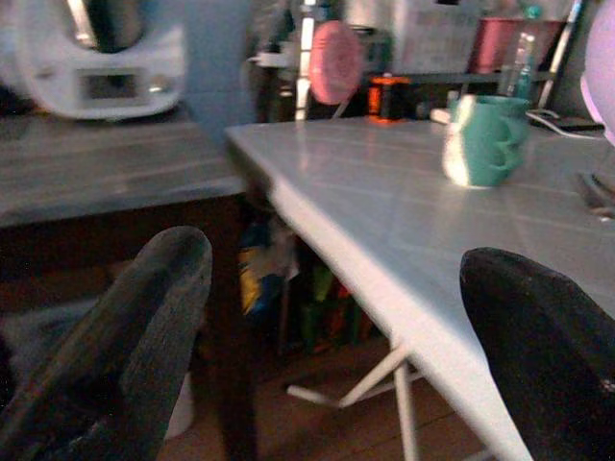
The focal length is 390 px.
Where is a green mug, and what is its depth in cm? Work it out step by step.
Position in the image: (486, 140)
Endpoints: (446, 138), (523, 145)
Apparent size = √((523 - 446)² + (145 - 138)²) = 77 px
Real size ≈ 7.7 cm
Distance = focal length × real size / apparent size = 390 × 7.7 / 77 = 39.0 cm
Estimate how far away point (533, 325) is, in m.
0.071
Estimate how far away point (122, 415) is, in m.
0.058
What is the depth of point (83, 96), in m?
0.712
